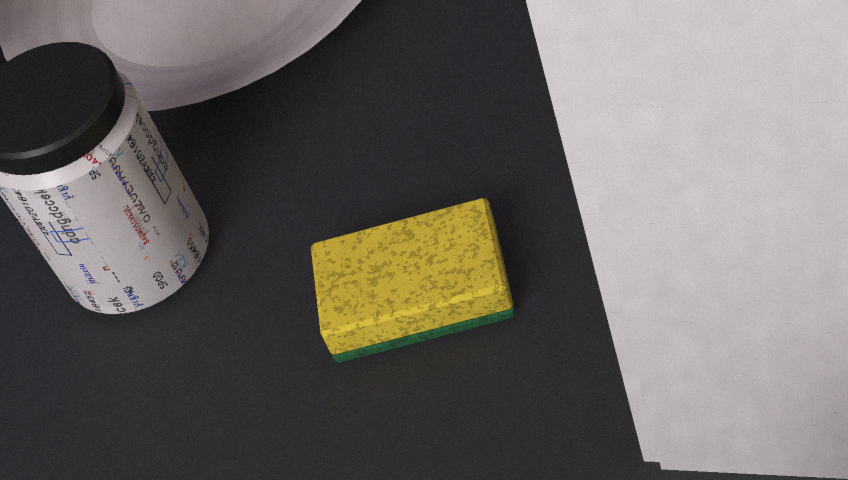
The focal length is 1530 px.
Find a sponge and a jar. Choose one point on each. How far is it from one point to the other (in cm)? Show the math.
Sponge: pixel (411, 280), depth: about 70.7 cm
Jar: pixel (95, 180), depth: about 69.5 cm
Difference in the image plane: about 15.0 cm
Depth difference = 70.7 - 69.5 = 1.2 cm
Total distance = sqrt(difference in the image plane^2 + depth difference^2) = sqrt(15.0^2 + 1.2^2) = 15.0 cm
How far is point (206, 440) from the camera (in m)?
0.710
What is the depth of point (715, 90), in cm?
45.7
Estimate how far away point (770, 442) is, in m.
0.610
